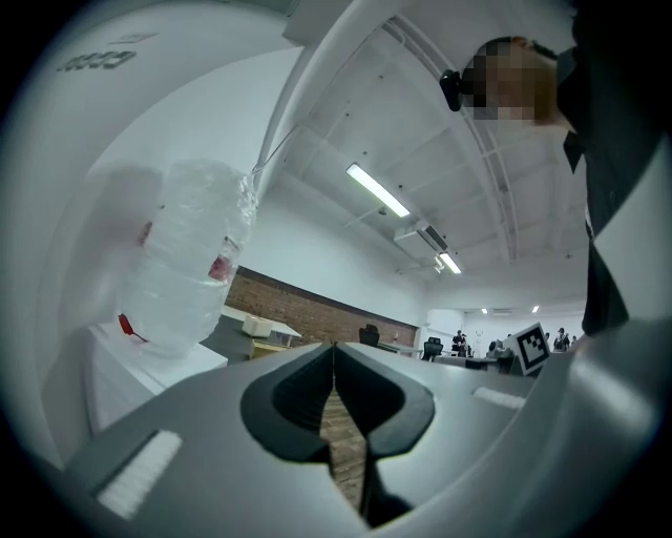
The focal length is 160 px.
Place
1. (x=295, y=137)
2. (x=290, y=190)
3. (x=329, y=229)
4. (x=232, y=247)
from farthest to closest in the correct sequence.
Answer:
(x=329, y=229)
(x=290, y=190)
(x=295, y=137)
(x=232, y=247)

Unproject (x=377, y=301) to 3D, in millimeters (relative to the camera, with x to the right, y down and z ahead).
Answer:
(1055, 798, 3559)

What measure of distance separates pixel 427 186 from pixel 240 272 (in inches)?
128.89

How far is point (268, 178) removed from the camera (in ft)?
5.91

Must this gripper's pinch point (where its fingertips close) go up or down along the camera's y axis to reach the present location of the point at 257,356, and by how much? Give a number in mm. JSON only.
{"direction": "down", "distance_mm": 348}

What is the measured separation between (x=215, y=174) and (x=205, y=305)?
0.28 meters

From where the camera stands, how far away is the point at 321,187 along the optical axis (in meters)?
2.67

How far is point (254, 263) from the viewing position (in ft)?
7.60

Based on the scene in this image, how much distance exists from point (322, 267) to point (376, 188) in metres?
1.65

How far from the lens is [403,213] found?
87.17 inches

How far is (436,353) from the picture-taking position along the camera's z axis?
3.12 m

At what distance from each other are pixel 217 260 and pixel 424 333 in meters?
5.59

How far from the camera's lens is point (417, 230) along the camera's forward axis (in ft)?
8.04

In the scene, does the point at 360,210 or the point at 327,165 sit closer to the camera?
the point at 327,165

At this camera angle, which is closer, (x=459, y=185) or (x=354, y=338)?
(x=459, y=185)

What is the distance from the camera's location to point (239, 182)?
0.31 m

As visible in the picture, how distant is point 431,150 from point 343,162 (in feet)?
4.05

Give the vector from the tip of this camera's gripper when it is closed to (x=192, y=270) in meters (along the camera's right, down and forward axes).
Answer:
(-0.281, -0.046, 0.141)

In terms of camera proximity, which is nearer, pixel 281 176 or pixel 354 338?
pixel 281 176

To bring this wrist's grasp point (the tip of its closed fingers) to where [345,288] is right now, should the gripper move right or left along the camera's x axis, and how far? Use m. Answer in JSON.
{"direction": "right", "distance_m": 0.269}

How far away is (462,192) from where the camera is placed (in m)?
1.96

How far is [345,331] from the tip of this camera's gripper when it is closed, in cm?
330.1

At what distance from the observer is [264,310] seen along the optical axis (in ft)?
7.88

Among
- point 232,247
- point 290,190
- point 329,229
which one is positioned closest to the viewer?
point 232,247

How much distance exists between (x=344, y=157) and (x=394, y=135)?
2.402 feet

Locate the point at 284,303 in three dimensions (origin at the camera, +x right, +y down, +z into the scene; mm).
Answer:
(-819, 618, 2591)

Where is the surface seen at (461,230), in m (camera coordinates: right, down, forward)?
(2.650, -0.744, 2.676)
